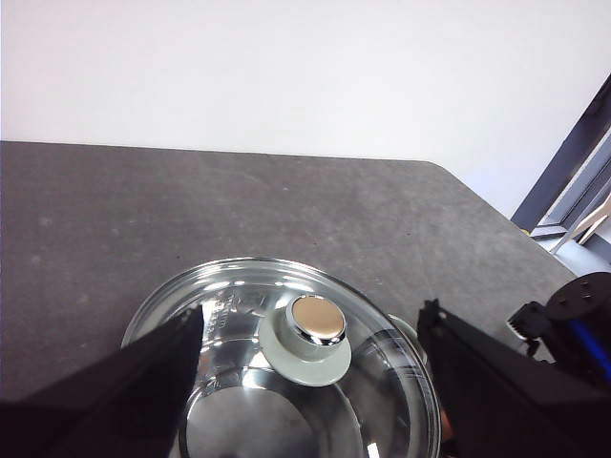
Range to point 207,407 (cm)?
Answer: 39.6 centimetres
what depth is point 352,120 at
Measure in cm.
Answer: 93.9 centimetres
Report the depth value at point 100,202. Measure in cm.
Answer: 60.2 centimetres
